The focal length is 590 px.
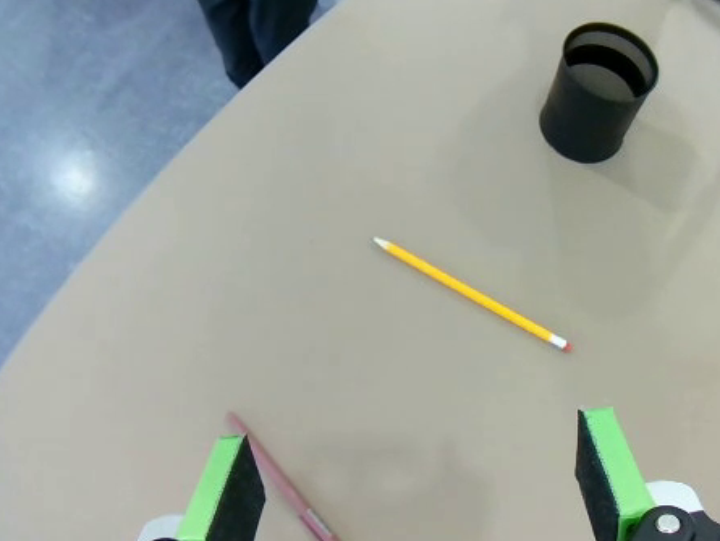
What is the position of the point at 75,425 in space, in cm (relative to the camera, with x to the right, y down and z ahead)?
(-25.3, 13.4, 46.5)

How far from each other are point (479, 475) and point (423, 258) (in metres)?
0.182

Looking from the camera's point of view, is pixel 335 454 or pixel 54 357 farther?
pixel 54 357

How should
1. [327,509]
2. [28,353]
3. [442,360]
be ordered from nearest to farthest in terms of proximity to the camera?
[327,509] < [442,360] < [28,353]

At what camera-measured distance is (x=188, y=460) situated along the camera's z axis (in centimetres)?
44.8

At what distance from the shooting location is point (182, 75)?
5.838 feet

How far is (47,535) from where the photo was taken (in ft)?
1.423

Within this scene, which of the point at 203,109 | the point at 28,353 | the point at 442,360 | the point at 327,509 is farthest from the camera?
the point at 203,109

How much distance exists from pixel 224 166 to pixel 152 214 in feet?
0.264

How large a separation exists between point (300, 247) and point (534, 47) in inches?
12.25

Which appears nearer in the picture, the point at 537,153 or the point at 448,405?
the point at 448,405

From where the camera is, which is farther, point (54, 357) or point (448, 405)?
point (54, 357)

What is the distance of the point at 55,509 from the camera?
44.1 cm

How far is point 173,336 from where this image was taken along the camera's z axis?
484 mm

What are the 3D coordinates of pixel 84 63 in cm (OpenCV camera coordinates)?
(-98.9, -72.7, 185.1)

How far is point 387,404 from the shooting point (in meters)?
0.450

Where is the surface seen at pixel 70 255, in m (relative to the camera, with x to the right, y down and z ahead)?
(-0.867, -0.046, 1.613)

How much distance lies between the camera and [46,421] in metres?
0.468

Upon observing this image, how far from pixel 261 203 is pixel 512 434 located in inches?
11.41

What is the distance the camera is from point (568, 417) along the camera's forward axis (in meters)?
0.432

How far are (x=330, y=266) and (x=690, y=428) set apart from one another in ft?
1.085

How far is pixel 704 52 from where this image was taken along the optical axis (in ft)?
1.763

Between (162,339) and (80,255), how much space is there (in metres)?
1.310
